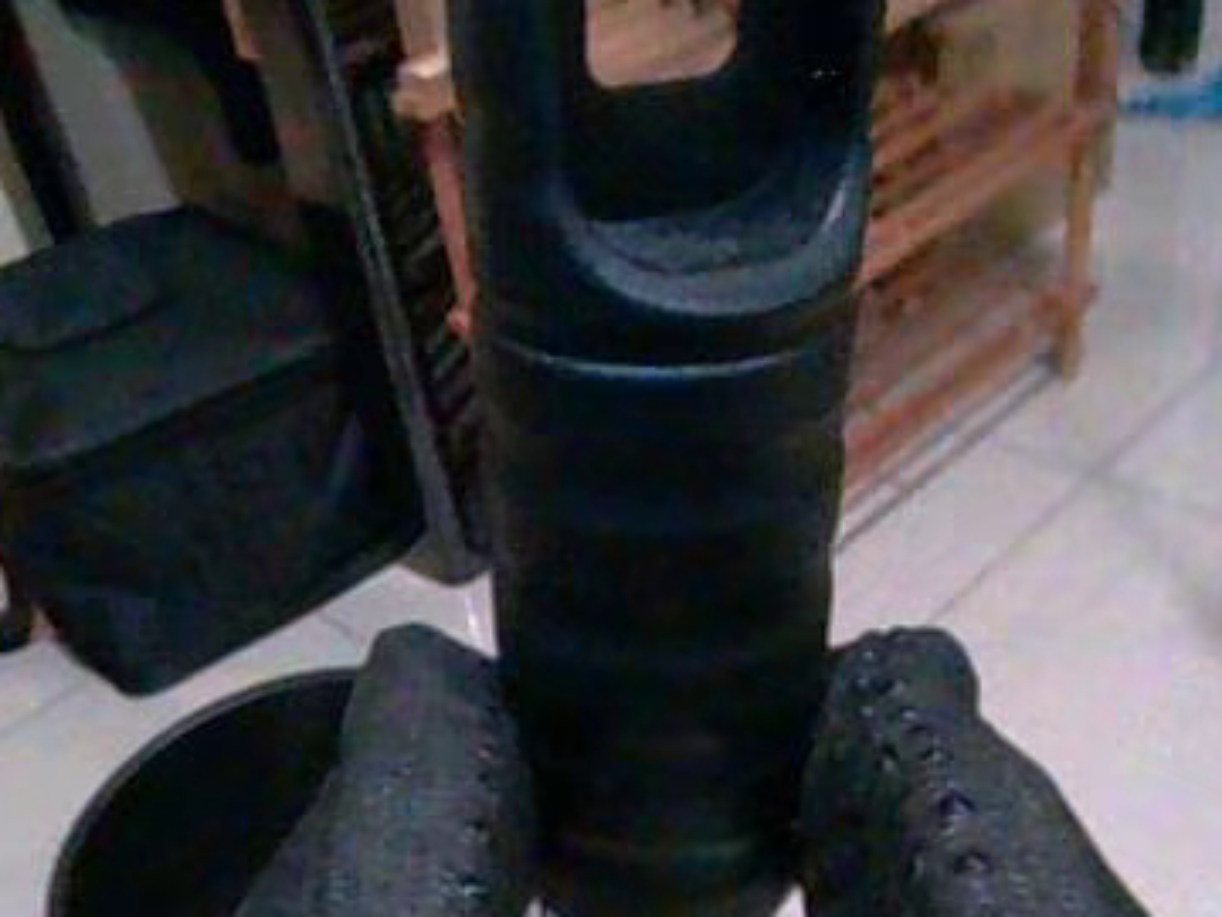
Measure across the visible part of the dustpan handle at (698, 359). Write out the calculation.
Real size ≈ 2.1 cm
Edge pixels: (479, 351), (849, 365)
Size in pixels = sqrt((849 - 479)^2 + (365 - 351)^2) = 370 px
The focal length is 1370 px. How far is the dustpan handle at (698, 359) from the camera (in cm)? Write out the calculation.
Distance from the camera = focal length * real size / size in pixels = 1370 * 2.1 / 370 = 7.8 cm
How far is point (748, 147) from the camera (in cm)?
7.5
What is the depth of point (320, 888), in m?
0.07
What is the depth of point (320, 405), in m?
1.15
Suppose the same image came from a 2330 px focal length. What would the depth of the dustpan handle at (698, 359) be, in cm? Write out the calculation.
Distance from the camera = focal length * real size / size in pixels = 2330 * 2.1 / 370 = 13.2 cm
